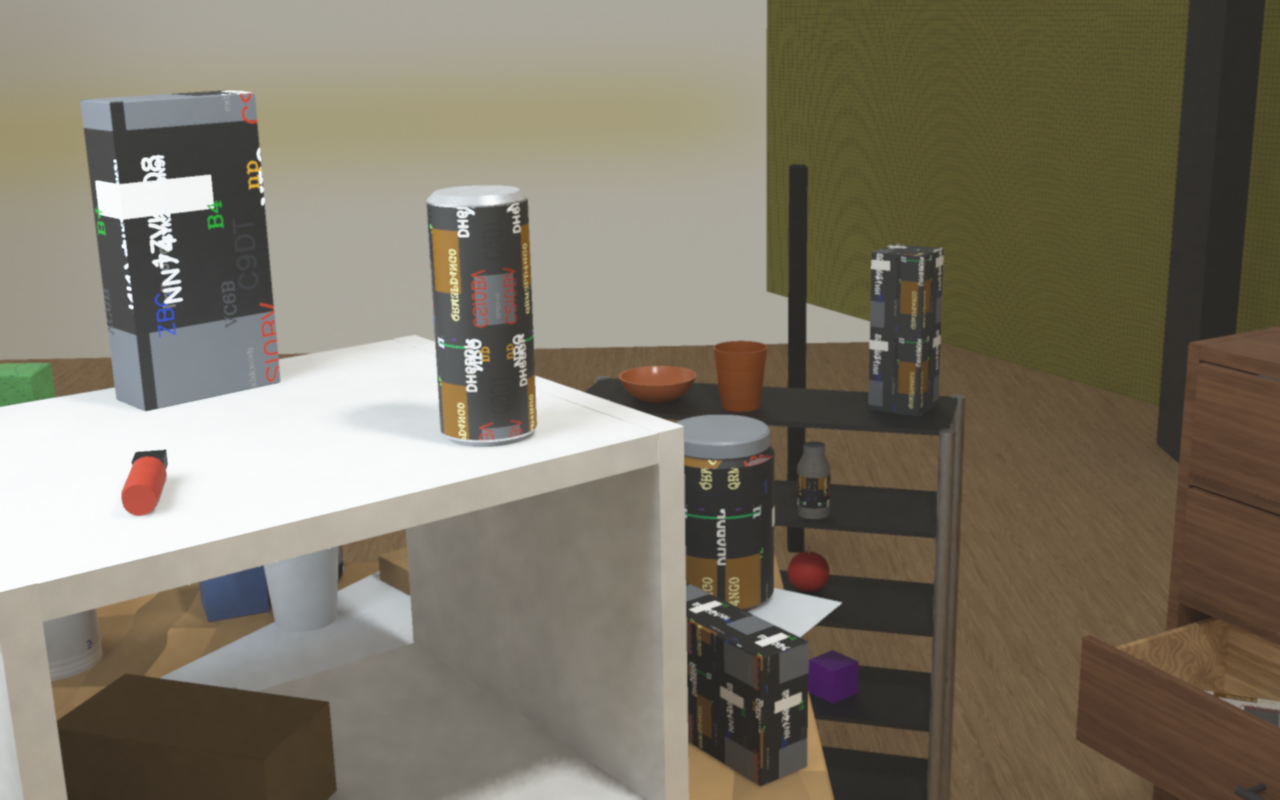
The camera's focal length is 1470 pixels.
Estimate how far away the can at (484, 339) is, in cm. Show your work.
True size ≈ 13.7 cm
Endpoints: (476, 186), (491, 446)
Size in pixels = √((491 − 476)² + (446 − 186)²) = 260 px
Depth = focal length × true size / size in pixels = 1470 × 13.7 / 260 = 77.5 cm
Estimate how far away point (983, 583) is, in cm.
329.7
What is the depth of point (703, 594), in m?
0.999
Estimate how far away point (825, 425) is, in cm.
198.0
